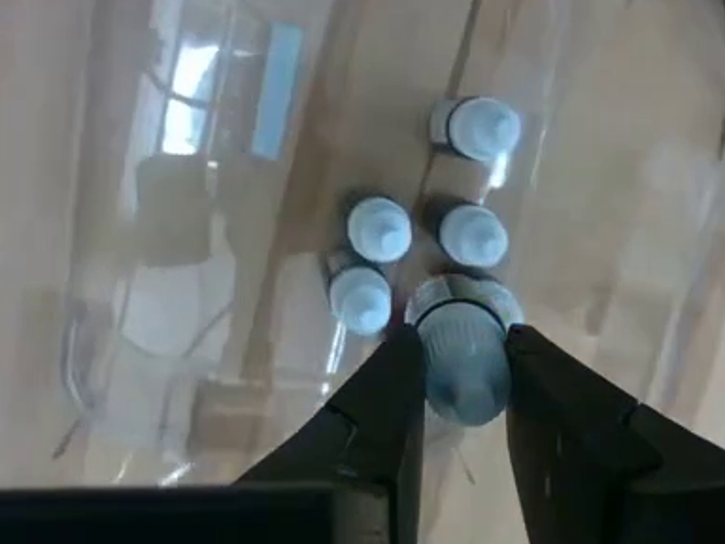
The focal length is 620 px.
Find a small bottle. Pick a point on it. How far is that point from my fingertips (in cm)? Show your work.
Where the fingertips would meet: at (475, 364), depth ≈ 10.9 cm
Small bottle: at (476, 125), depth ≈ 17.1 cm
Forward = object depth − fingertip depth = 17.1 − 10.9 = 6.2 cm
Right of the fingertips ≈ 0.6 cm
Down from the fingertips ≈ -5.6 cm
Total distance = √(forward² + right² + down²) = √(6.2² + 0.6² + (-5.6)²) = 8.4 cm
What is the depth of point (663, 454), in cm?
6.4
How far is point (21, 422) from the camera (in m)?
0.199
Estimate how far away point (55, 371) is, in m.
0.198
